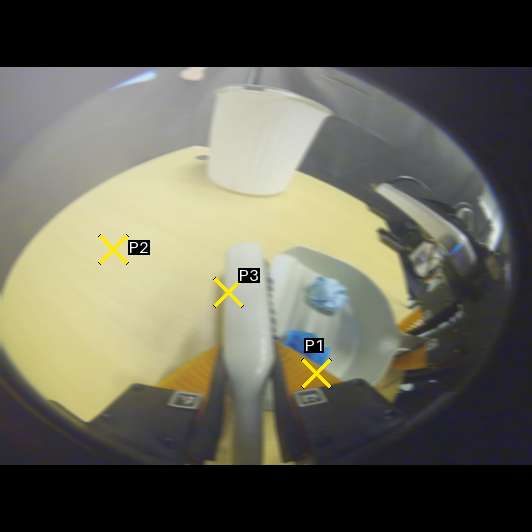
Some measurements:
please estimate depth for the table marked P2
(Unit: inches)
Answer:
7.8 inches
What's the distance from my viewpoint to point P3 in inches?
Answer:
5.6 inches
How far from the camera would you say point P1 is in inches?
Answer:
3.6 inches
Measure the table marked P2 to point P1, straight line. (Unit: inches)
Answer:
12.4 inches
